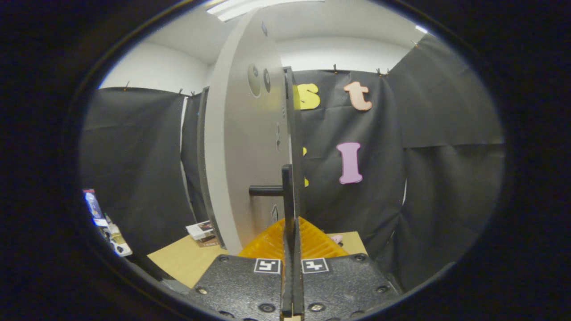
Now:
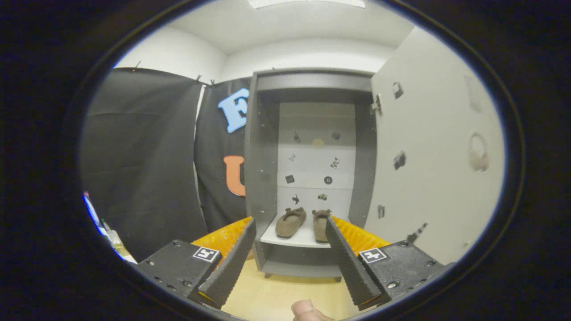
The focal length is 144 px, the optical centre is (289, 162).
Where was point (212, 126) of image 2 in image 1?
[194, 131]
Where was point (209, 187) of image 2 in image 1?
[195, 184]
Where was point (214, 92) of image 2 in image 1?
[194, 102]
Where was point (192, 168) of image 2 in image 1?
[180, 168]
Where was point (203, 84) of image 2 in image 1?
[185, 96]
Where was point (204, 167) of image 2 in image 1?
[189, 167]
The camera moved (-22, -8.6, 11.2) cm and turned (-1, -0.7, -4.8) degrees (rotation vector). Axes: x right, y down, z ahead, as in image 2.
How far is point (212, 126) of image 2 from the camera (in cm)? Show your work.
In image 1: (194, 131)
Lens distortion: too large to triangulate
Depth: about 90.3 cm
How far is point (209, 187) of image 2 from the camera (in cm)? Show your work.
In image 1: (195, 184)
Lens distortion: too large to triangulate
Depth: about 90.5 cm
